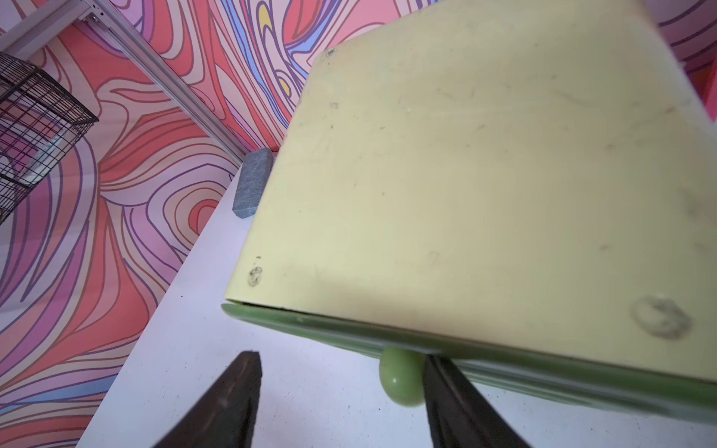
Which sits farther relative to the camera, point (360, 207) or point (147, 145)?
point (147, 145)

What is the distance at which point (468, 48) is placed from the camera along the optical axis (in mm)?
137

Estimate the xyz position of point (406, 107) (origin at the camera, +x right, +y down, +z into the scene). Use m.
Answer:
(0.033, -0.060, 0.138)

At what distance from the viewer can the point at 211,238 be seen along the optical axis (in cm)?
57.6

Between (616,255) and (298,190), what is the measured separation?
0.437 feet

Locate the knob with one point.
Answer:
(399, 383)

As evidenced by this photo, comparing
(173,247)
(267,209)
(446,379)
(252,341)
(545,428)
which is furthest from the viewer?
(173,247)

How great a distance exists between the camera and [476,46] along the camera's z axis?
0.14 meters

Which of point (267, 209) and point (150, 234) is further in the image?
point (150, 234)

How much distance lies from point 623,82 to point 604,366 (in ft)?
0.31

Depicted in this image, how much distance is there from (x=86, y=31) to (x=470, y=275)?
0.71m

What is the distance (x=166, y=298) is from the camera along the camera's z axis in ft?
1.77

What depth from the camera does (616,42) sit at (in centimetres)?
10.1

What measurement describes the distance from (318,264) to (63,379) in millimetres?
679

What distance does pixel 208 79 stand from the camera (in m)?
0.54

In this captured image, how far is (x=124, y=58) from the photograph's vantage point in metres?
0.50

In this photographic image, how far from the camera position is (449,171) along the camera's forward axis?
107mm

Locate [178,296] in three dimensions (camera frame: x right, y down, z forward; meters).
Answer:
(-0.351, 0.143, 0.524)
